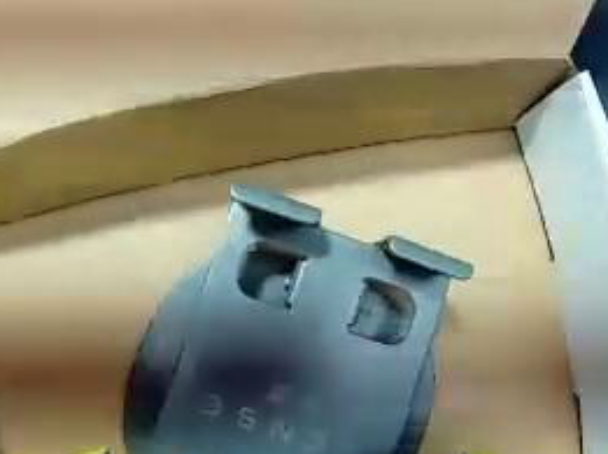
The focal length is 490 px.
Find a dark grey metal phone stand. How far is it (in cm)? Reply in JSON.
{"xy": [280, 382], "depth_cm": 11.2}
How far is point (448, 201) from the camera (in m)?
0.14
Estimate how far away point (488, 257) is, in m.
0.14
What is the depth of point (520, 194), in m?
0.14
